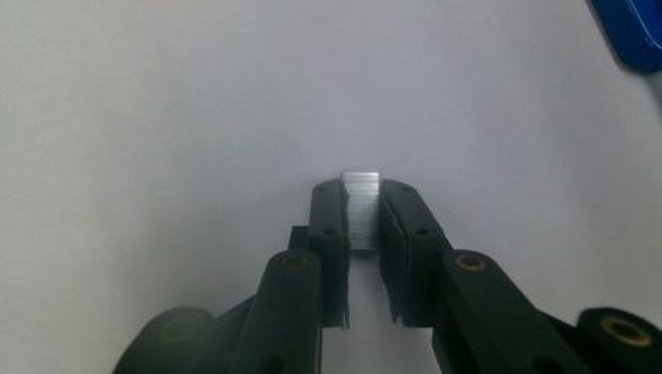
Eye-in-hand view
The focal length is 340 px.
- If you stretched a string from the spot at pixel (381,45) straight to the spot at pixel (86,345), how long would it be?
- 14.1 cm.
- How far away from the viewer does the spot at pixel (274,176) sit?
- 11.5 cm.
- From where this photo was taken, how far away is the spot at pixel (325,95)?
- 11.8 cm.
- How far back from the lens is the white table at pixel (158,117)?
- 11.7 cm.
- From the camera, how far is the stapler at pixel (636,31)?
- 10.9 cm.
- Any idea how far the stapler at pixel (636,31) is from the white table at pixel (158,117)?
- 16.1 cm.
